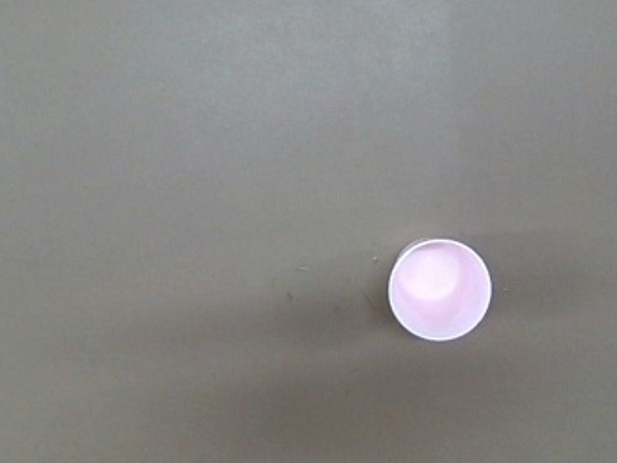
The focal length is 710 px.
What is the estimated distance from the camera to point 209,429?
627 mm

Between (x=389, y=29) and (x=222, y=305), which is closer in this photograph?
(x=389, y=29)

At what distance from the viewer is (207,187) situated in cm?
59.9

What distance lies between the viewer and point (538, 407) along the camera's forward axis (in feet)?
2.01

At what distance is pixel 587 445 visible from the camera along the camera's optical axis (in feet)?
2.01

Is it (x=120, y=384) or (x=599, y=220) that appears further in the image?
(x=120, y=384)

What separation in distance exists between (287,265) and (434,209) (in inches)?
5.27

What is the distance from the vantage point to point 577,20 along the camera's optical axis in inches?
22.30

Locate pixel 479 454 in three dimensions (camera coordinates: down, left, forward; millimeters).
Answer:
(198, -152, 620)

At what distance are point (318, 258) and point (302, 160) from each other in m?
0.09

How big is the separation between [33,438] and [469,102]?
19.03 inches

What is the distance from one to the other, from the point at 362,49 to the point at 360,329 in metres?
0.24

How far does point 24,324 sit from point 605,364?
0.51 m

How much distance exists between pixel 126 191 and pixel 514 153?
32.9 centimetres

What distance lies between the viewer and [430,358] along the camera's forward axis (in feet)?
2.00

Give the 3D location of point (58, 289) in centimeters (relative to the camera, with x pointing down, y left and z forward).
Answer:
(5.1, 21.7, 61.7)

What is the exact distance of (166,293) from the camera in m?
0.61

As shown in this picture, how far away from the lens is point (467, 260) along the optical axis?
56.6 cm

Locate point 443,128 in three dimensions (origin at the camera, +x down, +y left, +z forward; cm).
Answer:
(-8.6, -11.3, 58.4)

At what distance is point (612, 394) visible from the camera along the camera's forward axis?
60.7cm

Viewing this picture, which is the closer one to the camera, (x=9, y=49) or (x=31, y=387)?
(x=9, y=49)
